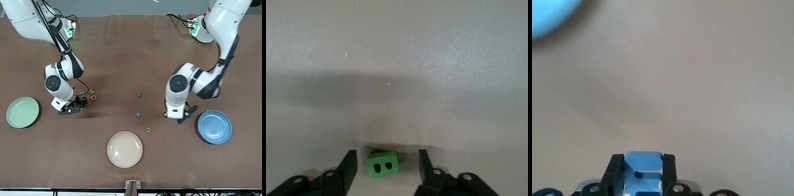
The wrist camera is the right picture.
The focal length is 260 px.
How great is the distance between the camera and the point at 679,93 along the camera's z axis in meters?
0.26

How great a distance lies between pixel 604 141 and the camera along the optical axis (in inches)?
10.50

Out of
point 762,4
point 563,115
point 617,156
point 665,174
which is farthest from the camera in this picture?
point 563,115

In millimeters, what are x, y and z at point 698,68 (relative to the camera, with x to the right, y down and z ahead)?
(36, -30, 254)

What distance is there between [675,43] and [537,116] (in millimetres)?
164

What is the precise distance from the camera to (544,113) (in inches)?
10.58

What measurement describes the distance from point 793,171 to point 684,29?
0.18 metres

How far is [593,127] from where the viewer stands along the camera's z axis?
0.874 ft

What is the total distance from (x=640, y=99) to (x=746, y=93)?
0.11m

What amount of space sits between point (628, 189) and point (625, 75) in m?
0.13

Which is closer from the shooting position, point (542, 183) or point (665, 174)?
point (665, 174)

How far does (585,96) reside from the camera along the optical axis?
26.4 cm

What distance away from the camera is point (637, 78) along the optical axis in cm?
25.9

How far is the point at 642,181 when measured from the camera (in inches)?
6.02

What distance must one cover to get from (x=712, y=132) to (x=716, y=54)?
0.254ft

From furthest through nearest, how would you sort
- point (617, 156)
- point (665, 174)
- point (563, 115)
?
1. point (563, 115)
2. point (617, 156)
3. point (665, 174)

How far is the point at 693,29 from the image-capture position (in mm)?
251

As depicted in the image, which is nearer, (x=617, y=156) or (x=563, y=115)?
(x=617, y=156)

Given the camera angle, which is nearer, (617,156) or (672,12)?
(617,156)

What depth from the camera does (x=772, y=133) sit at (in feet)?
0.84

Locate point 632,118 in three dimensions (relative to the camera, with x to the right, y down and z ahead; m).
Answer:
(-0.031, 0.021, 0.263)

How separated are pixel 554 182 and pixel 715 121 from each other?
0.593 feet

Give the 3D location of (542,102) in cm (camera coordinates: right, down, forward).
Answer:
(-12.7, 0.4, 26.8)
